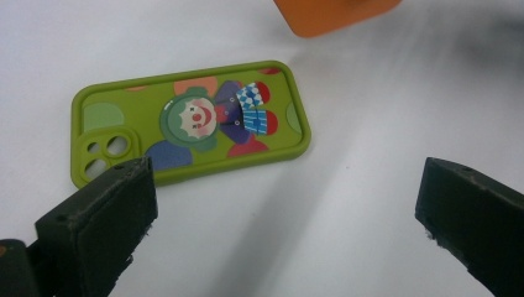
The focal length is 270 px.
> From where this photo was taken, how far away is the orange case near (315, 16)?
7.0 inches.
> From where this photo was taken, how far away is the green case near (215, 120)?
7.0 inches.
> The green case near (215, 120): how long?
5.8 inches.
